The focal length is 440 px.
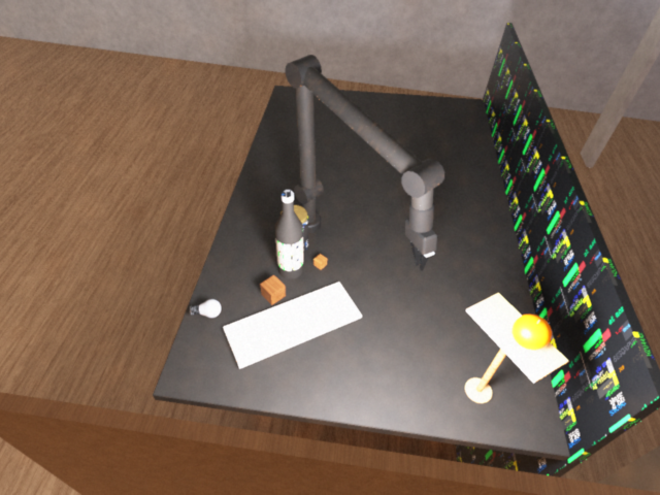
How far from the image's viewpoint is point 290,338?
1.164 m

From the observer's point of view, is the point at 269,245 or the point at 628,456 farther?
the point at 628,456

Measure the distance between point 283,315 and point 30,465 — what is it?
56.54 inches

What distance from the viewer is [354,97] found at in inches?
81.05

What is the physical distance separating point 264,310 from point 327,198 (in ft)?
1.718

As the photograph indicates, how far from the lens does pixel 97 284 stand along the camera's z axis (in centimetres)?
240.6

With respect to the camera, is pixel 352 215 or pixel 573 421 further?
pixel 352 215

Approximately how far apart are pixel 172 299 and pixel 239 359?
1388 mm

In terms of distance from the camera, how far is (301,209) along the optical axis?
1326 millimetres

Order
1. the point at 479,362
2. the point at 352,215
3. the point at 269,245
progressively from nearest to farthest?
the point at 479,362 → the point at 269,245 → the point at 352,215

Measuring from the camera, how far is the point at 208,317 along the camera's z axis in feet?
3.932

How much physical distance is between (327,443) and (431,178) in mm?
613

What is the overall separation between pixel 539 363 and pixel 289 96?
1610mm

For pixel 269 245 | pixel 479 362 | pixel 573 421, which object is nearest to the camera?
pixel 573 421

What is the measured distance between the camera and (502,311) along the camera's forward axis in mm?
950

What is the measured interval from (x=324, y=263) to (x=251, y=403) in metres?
0.470

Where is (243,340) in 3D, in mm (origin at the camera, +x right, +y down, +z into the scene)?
(-228, 246, 1153)

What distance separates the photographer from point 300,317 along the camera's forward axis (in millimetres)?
1214

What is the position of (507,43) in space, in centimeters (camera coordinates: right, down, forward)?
(69.8, -80.4, 179.6)

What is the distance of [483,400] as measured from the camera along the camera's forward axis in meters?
1.085

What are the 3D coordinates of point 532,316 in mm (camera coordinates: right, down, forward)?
(386, 132, 874)

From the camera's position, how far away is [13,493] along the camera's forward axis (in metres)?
1.693
